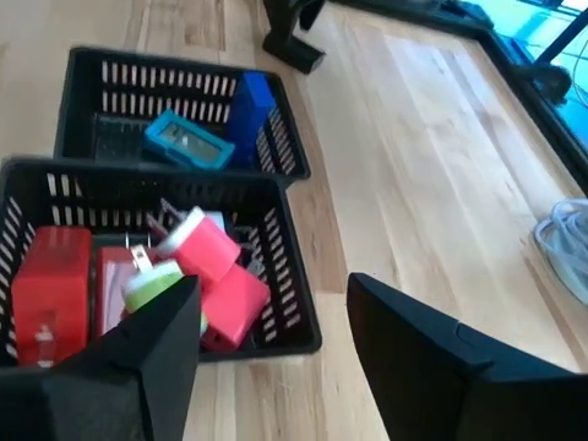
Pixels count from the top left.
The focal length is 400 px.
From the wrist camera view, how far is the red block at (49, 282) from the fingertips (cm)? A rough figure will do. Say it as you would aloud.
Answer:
ten centimetres
